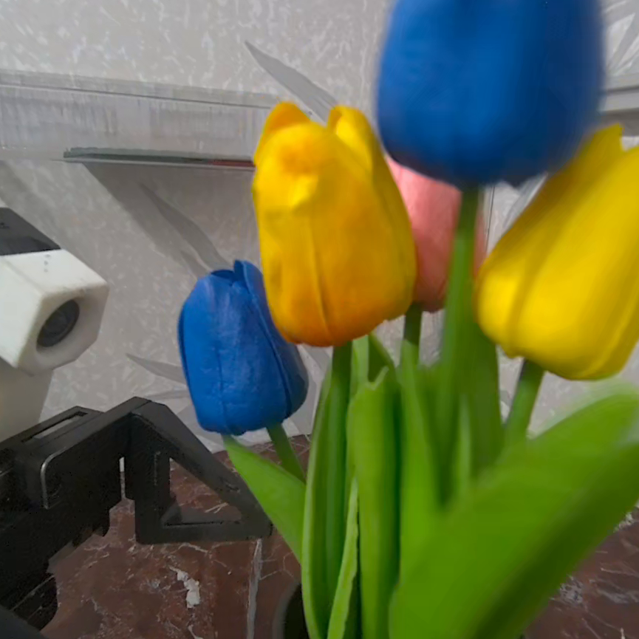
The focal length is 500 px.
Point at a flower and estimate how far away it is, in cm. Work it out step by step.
Pixel: (244, 371)
Edges: (201, 280), (266, 427)
Size in pixels = √((266 - 201)² + (427 - 280)²) = 161 px
Actual size ≈ 4.2 cm
Depth = focal length × actual size / size in pixels = 500 × 4.2 / 161 = 13.0 cm
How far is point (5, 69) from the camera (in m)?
0.509
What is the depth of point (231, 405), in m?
0.140
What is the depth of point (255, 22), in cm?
57.6
